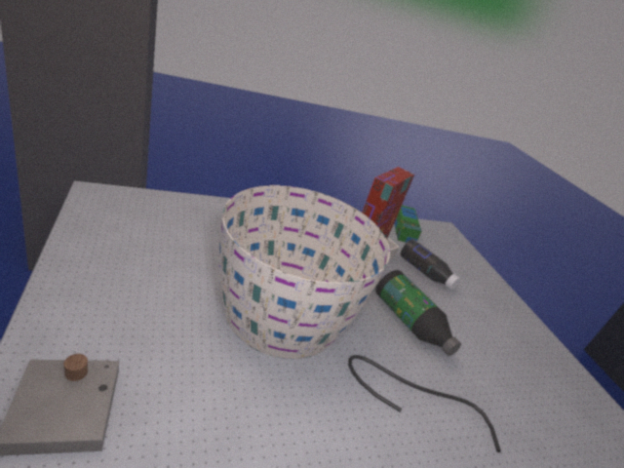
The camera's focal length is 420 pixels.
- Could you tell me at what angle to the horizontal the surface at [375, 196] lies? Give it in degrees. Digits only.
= 90
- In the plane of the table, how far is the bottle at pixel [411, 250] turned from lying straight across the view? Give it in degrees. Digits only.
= 50
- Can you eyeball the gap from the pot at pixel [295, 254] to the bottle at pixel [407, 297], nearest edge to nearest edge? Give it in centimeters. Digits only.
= 8
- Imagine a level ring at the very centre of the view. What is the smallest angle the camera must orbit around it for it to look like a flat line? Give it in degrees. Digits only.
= 31
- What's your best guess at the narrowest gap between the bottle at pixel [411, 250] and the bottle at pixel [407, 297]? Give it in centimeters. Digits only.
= 10
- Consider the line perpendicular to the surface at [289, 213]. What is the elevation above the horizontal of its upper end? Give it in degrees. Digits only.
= 5
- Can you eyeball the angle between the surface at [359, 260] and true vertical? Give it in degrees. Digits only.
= 8
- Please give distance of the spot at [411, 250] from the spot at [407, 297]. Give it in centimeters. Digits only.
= 20
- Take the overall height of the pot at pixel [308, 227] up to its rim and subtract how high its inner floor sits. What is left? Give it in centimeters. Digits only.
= 17
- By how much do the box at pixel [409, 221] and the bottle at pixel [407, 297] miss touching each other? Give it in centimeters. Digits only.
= 21
